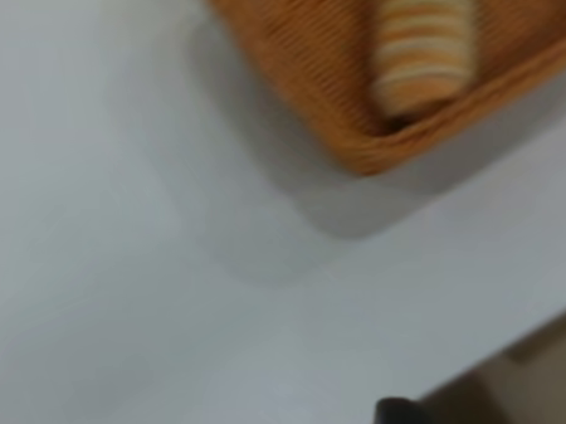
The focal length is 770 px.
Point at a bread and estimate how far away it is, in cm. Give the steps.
Position in the image: (425, 37)
Opposite edges: (371, 44), (477, 44)
Apparent span = 477 - 371 = 106 px
Real span ≈ 6.5 cm
Distance = focal length × real span / apparent span = 770 × 6.5 / 106 = 47.2 cm
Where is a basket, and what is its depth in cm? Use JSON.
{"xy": [311, 67], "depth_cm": 52.1}
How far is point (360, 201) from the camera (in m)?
0.498
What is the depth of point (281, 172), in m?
0.506
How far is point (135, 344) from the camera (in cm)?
46.2
